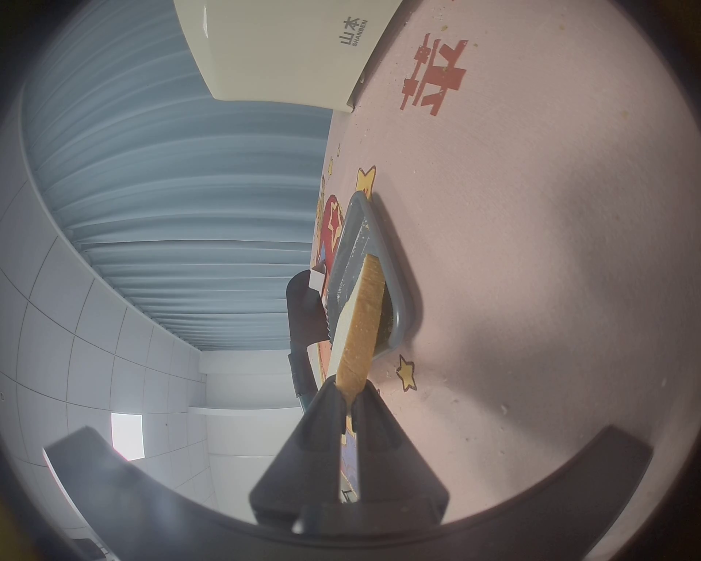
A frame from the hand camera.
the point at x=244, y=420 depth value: 280 cm
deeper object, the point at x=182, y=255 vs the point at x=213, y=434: the point at x=213, y=434
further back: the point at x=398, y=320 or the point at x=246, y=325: the point at x=246, y=325
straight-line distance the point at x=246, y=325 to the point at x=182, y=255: 151 cm
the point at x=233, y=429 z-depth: 267 cm
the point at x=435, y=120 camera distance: 6 cm
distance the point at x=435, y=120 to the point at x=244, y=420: 439 cm
